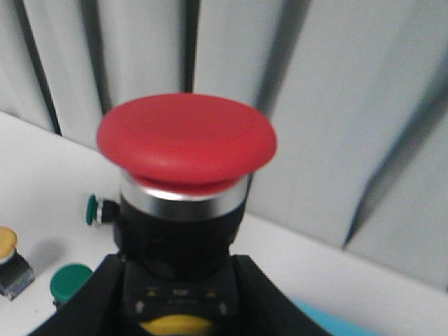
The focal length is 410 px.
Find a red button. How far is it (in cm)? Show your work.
Pixel: (189, 142)
Edge pixels: (97, 142), (276, 142)
Size in the image = 276 - 97 = 179 px
Physical size: about 3.9 cm
Distance from the camera = focal length * physical size / size in the image = 410 * 3.9 / 179 = 8.9 cm
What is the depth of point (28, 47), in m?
0.527
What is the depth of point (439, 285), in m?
0.458
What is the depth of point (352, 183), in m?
0.405
